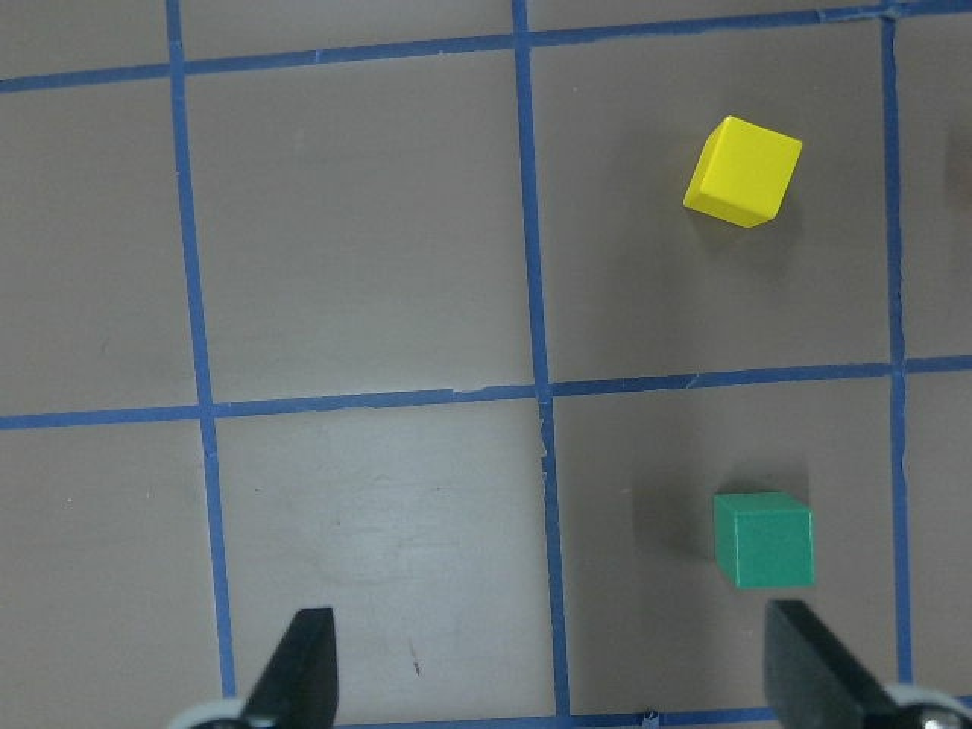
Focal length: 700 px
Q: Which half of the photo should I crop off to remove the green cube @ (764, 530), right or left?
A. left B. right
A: B
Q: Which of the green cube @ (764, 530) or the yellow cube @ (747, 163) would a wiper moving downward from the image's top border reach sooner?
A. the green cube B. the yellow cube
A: B
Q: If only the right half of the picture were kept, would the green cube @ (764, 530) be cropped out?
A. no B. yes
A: A
